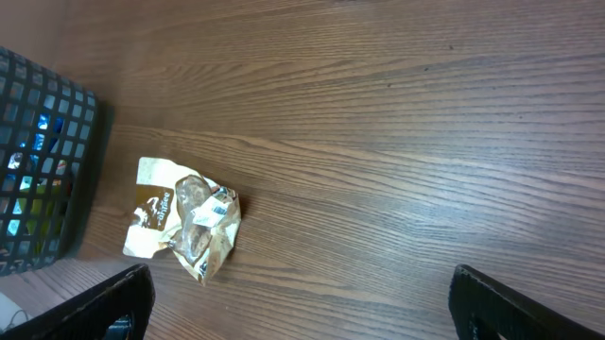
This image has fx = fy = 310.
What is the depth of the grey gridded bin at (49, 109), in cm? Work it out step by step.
Physical span ≈ 35.7 cm
Opposite edges: (49, 70), (49, 263)
Span in pixels = 263 − 70 = 193 px
Depth = focal length × physical span / span in pixels = 310 × 35.7 / 193 = 57.3 cm
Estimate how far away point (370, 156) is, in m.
0.377
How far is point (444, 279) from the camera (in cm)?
31.6
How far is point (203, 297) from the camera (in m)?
0.449
